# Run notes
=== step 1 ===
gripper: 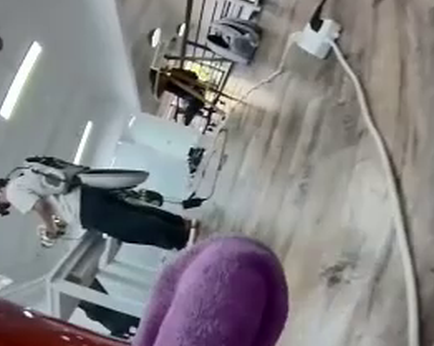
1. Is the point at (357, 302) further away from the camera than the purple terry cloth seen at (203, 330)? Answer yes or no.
Yes
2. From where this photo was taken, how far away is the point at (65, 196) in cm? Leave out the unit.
148.0
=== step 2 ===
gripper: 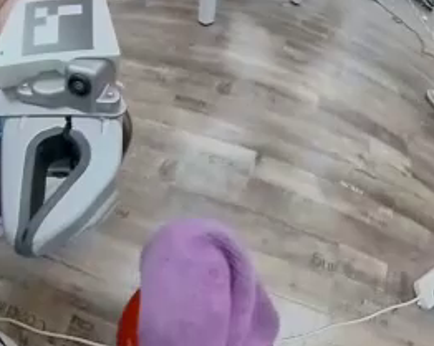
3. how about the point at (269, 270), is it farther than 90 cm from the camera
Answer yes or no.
No
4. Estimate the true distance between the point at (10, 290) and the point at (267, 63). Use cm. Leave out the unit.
117.7
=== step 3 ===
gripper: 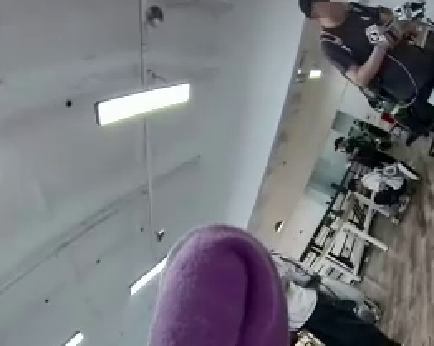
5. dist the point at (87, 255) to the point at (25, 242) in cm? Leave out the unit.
121.1
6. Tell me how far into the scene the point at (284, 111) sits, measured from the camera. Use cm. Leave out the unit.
378.1
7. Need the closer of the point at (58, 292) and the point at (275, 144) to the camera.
point at (58, 292)
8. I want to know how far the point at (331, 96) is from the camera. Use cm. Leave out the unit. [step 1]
46.4
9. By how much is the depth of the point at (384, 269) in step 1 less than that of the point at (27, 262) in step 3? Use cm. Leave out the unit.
211.1
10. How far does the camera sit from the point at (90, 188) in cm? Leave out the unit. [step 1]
154.1
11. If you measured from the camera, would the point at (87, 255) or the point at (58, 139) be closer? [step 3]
point at (58, 139)
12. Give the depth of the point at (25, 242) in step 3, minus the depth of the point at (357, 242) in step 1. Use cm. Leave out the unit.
201.4
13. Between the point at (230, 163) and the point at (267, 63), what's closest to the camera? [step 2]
point at (230, 163)
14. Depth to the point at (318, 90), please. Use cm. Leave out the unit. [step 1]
53.5
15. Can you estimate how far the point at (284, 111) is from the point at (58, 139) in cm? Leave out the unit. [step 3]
293.8
